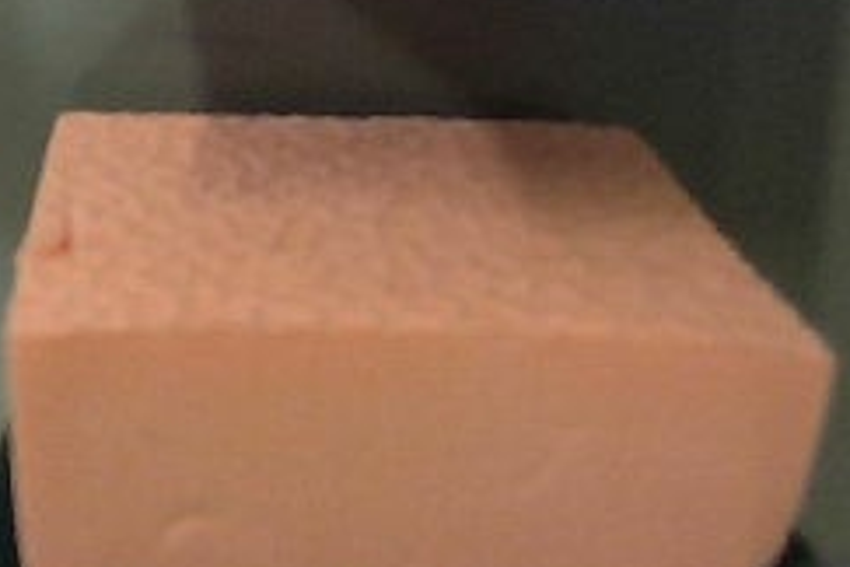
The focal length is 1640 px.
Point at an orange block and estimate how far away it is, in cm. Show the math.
Pixel: (418, 421)
Edges: (19, 521), (792, 521)
Apparent span = 792 − 19 = 773 px
Actual span ≈ 5.4 cm
Distance from the camera = focal length × actual span / apparent span = 1640 × 5.4 / 773 = 11.5 cm
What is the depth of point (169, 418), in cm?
11.2
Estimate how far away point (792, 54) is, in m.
0.174
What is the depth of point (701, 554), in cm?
11.6
